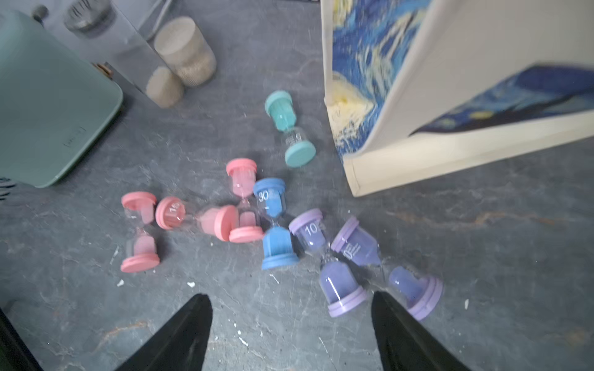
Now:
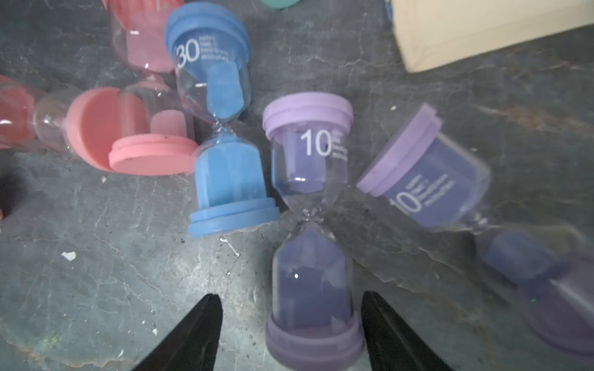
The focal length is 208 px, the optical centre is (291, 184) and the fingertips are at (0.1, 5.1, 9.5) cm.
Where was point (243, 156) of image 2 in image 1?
[284, 234]
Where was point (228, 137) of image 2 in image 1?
[277, 227]
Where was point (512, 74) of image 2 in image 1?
[398, 197]
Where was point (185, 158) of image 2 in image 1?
[260, 236]
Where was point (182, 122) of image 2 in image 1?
[253, 217]
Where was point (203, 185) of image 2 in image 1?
[268, 247]
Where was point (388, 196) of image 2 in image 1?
[341, 251]
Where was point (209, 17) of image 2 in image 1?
[272, 183]
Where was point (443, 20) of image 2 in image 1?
[366, 175]
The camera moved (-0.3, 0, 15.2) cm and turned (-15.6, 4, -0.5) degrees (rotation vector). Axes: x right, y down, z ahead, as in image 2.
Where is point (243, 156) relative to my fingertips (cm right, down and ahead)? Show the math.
In image 1: (284, 234)
Lens distortion: small
Corrected for the turn = (284, 234) rotated by (15.6, -4, 0.5) degrees = (270, 176)
Disparity in x = 270 - 243 = 27 px
Pixels from centre = 270 - 291 = -21 px
Depth = (focal length · move right - pixels from centre · move ahead) / disparity = (208 · (-0.3) - (-21) · 15.2) / 27 = (-62.4 - (-319.2)) / 27 = 256.8 / 27 = 9.5 cm
Right of the camera = (x - centre x) · depth / focal length = (243 - 291) · 9.5 / 208 = -2.2 cm
Down from the camera = (y - centre y) · depth / focal length = (156 - 184) · 9.5 / 208 = -1.3 cm
From the fingertips = (right, down, depth) - fingertips = (-2.2, -1.3, 9.5) - (0.1, 5.1, 9.5) = (-2.3, -6.4, 0.0) cm
Between the fingers? no
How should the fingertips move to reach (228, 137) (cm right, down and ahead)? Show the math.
In image 1: (277, 227)
Lens distortion: small
Corrected for the turn = (277, 227) rotated by (15.6, -4, 0.5) degrees = (263, 170)
Disparity in x = 263 - 228 = 35 px
Pixels from centre = 263 - 291 = -28 px
Depth = (focal length · move right - pixels from centre · move ahead) / disparity = (208 · (-0.3) - (-28) · 15.2) / 35 = (-62.4 - (-425.6)) / 35 = 363.2 / 35 = 10.4 cm
Right of the camera ≈ -3.1 cm
Down from the camera ≈ -2.2 cm
From the fingertips = (right, down, depth) - fingertips = (-3.1, -2.2, 10.4) - (0.1, 5.1, 9.5) = (-3.2, -7.3, 0.9) cm
Between the fingers? no
